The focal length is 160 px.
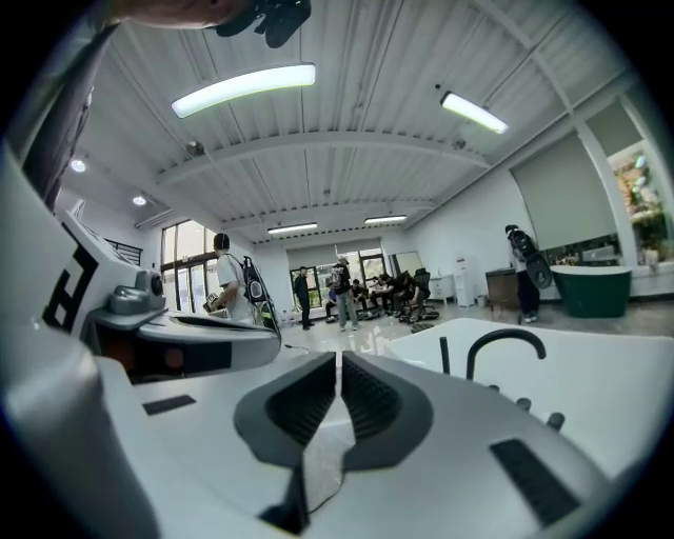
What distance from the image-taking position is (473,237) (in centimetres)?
305.7

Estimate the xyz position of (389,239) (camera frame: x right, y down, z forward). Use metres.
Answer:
(1.716, -1.103, 5.189)

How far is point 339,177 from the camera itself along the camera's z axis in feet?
8.54

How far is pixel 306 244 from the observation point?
5.00m

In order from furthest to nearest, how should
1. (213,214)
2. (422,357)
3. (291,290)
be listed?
(291,290), (213,214), (422,357)

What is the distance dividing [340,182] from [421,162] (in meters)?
1.55

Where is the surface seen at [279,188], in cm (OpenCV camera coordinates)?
(-107.5, -151.6, 260.6)

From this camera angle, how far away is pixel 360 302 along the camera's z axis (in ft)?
16.31

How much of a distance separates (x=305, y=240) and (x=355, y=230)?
1651mm

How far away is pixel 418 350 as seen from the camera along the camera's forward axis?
0.95 metres

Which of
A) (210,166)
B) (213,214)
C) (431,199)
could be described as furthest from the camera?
(431,199)

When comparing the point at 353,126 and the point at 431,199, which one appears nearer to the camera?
the point at 353,126

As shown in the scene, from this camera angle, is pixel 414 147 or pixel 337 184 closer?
pixel 414 147

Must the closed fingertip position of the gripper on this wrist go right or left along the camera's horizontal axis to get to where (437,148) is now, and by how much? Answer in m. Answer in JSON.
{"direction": "right", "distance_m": 1.501}

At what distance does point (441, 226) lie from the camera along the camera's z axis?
397.5cm

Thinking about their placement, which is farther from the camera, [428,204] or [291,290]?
[291,290]

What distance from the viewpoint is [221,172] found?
1734mm

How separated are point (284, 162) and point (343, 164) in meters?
0.93

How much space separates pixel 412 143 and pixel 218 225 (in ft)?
13.34

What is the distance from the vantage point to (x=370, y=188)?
310.1 centimetres

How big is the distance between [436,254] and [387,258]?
5.117 feet

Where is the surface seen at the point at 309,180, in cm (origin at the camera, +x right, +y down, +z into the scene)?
(-52.0, -161.8, 255.5)

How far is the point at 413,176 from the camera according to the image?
9.062 ft

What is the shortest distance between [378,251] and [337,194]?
2.59 metres

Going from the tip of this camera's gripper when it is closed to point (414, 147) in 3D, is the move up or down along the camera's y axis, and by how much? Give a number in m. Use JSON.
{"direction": "up", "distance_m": 1.798}

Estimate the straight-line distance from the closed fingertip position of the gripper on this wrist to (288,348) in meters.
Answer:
3.18

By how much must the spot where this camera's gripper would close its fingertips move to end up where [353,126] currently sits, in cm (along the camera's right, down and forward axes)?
(19.3, -188.0, 147.4)
